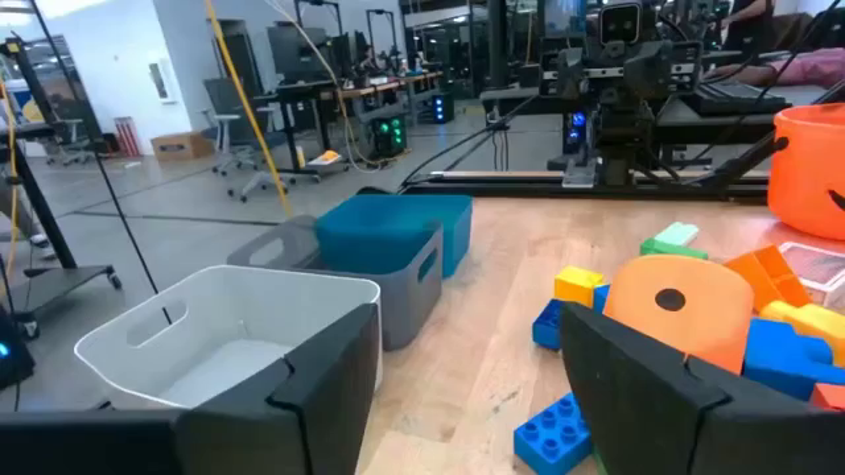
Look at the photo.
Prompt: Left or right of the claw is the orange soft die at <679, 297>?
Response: right

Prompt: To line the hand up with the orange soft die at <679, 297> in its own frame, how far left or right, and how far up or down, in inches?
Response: right by 5.9 in / down by 2.7 in

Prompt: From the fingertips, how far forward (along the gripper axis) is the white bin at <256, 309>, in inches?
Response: 10.3 in

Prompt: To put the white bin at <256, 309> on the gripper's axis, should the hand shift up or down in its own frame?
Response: down

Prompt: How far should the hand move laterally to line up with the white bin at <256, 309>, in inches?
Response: left by 6.8 in

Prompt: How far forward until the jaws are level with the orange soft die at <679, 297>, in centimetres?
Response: 14.3 cm

